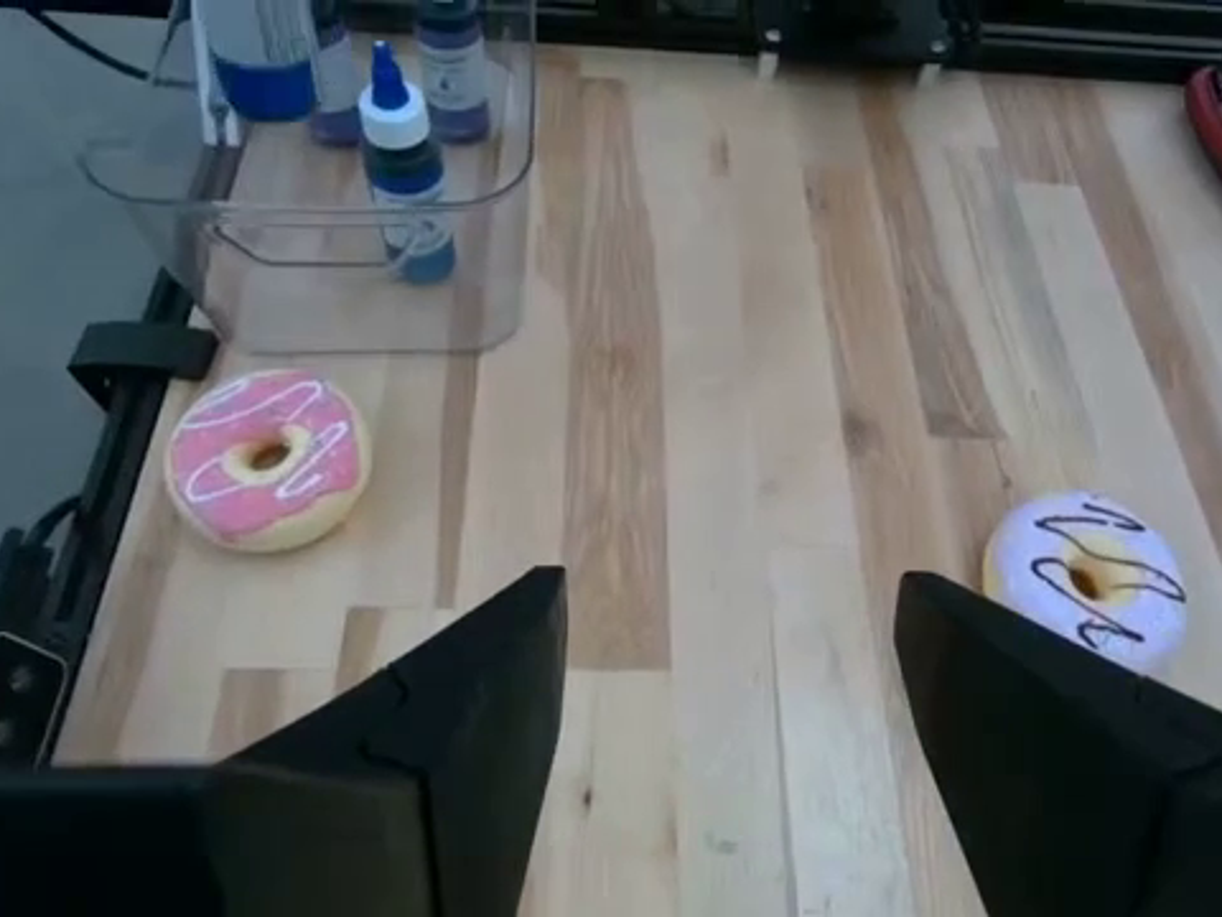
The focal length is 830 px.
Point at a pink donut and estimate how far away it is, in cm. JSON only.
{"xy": [268, 444], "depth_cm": 35.6}
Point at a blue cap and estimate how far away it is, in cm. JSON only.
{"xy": [388, 90], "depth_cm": 33.8}
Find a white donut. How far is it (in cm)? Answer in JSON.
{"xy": [1078, 561], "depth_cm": 35.0}
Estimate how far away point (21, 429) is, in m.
1.30
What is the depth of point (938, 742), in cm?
9.3
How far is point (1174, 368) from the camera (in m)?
0.44
